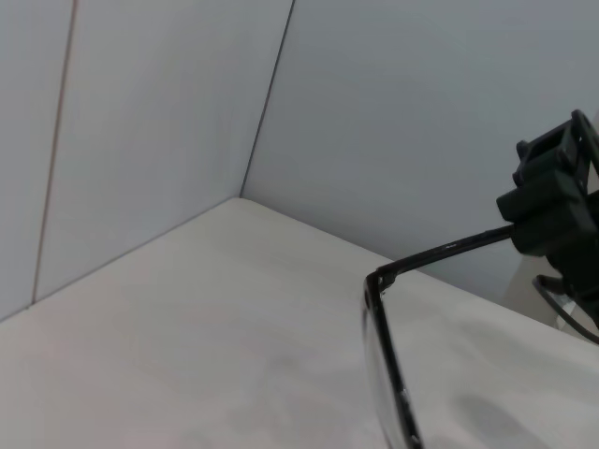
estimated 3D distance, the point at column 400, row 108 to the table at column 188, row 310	15.3 in
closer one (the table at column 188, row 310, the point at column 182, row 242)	The table at column 188, row 310
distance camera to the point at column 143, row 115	19.5 in
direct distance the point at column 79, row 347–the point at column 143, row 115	7.9 in
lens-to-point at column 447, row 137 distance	28.4 in
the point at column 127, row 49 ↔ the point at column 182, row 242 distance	9.4 in
